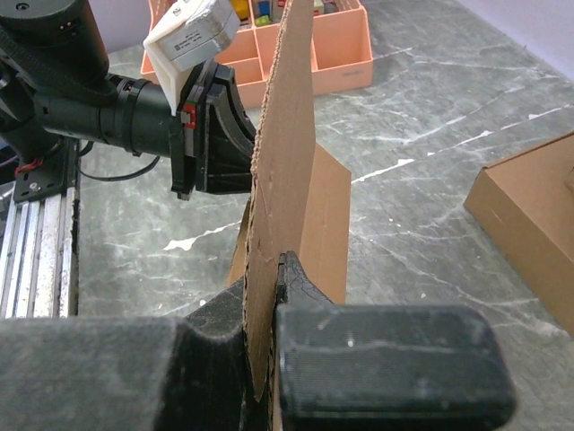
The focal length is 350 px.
depth separation the spot at (78, 124) to the spot at (100, 259) = 15.7 cm.
farther from viewpoint the spot at (52, 310) vs the spot at (105, 156) = The spot at (105, 156).
relative depth the spot at (6, 257) wrt the spot at (143, 101) = 18.3 cm.
dist the spot at (105, 156) to the spot at (143, 101) = 32.3 cm.
